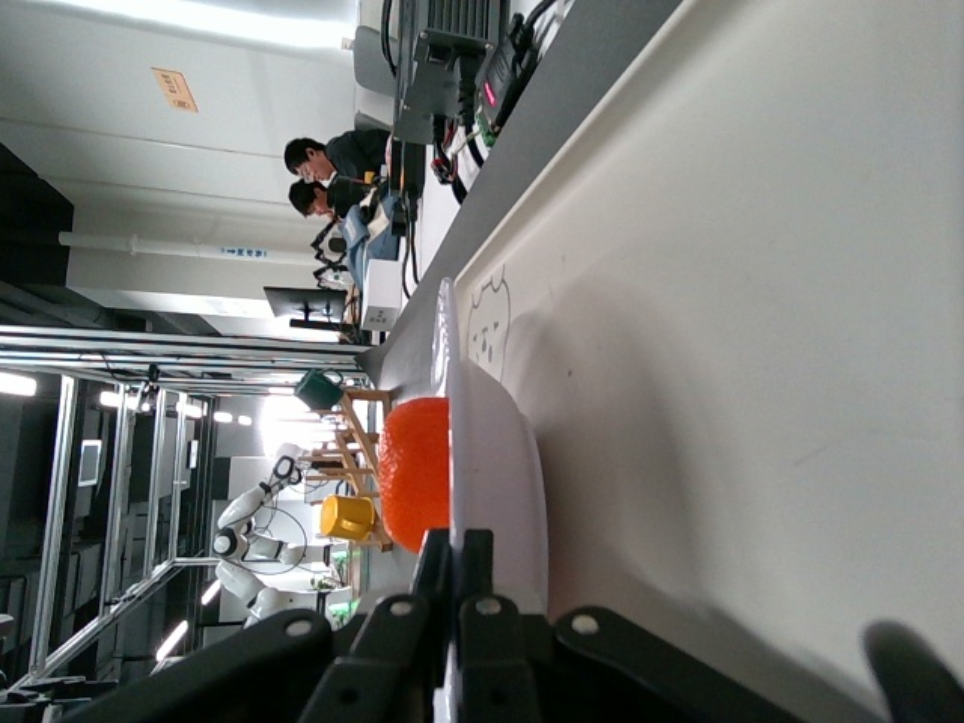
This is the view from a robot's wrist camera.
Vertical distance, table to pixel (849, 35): 0 mm
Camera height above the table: 87 mm
